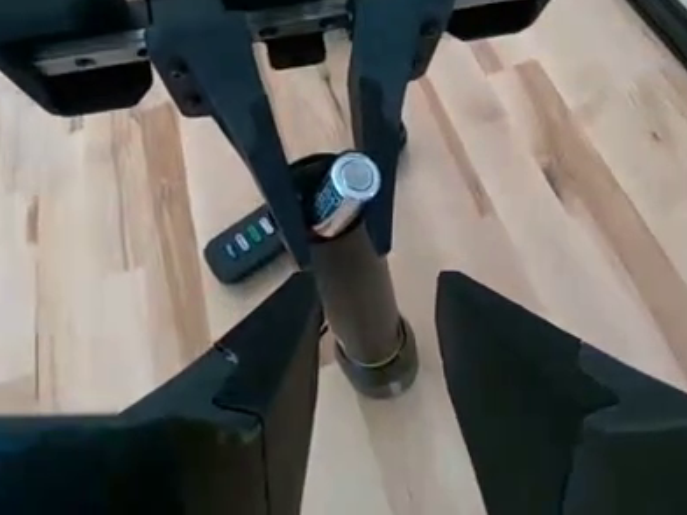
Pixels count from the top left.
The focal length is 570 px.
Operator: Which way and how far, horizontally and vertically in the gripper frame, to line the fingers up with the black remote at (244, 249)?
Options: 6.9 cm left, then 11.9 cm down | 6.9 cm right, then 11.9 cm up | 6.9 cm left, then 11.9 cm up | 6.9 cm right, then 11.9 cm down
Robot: 6.9 cm left, then 11.9 cm down
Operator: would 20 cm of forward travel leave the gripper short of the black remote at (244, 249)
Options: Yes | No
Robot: Yes
